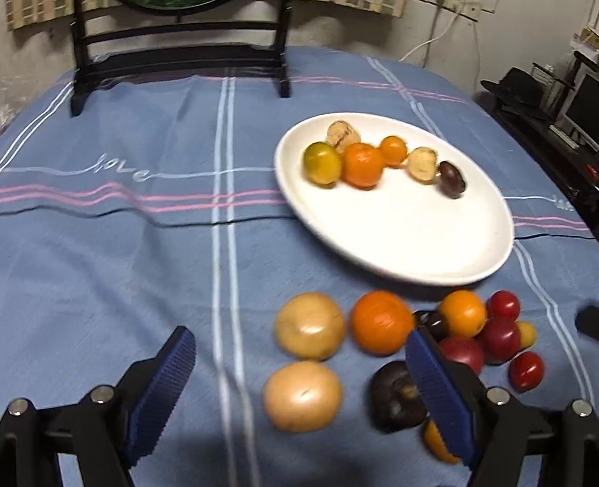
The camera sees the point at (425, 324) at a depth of 21 centimetres.
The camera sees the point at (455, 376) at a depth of 8 centimetres.
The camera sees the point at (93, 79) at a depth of 41 centimetres.
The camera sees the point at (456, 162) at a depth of 36 centimetres.
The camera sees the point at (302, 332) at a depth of 19 centimetres.
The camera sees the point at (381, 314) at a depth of 20 centimetres.
